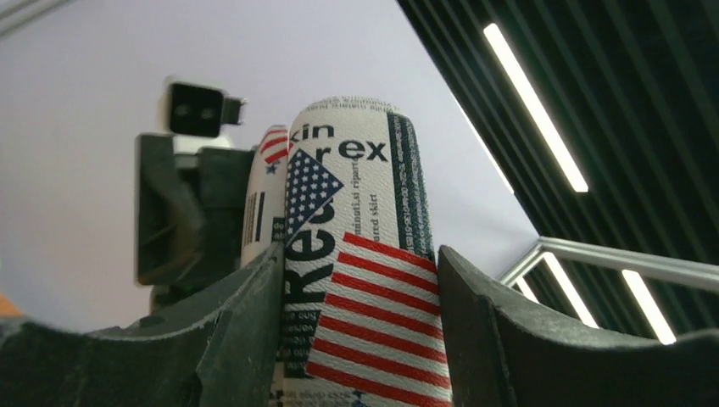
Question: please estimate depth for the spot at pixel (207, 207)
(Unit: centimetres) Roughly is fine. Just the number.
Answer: 26

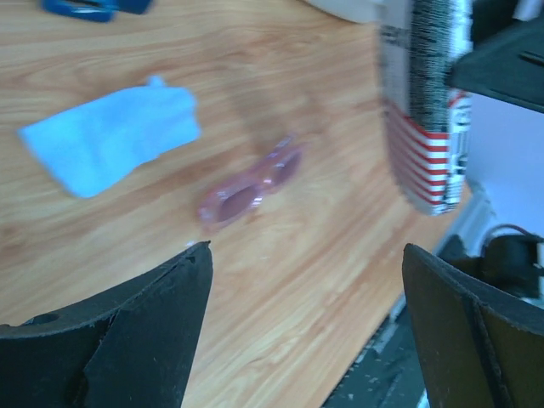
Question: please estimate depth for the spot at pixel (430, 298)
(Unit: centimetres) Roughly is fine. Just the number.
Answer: 11

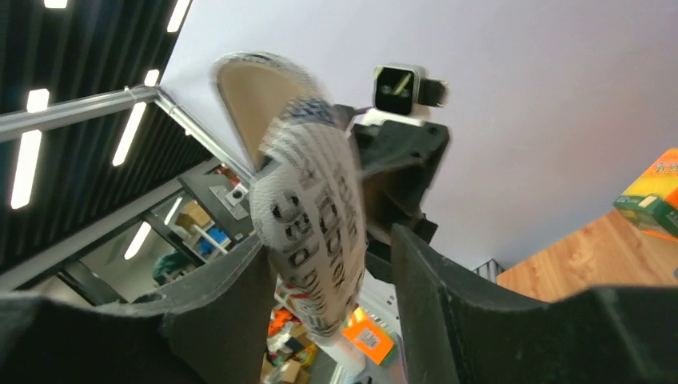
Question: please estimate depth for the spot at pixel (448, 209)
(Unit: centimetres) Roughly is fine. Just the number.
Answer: 80

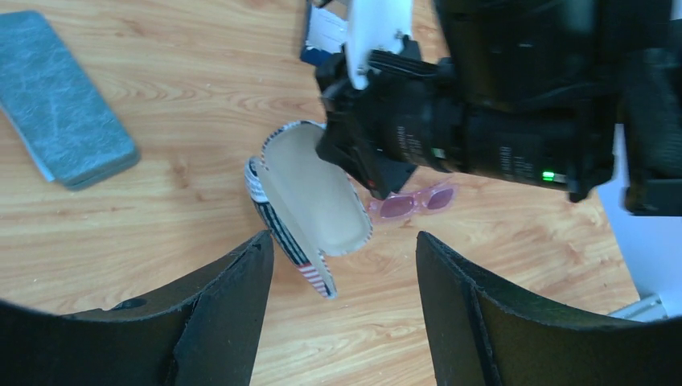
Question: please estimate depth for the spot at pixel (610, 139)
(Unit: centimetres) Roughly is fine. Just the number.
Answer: 14

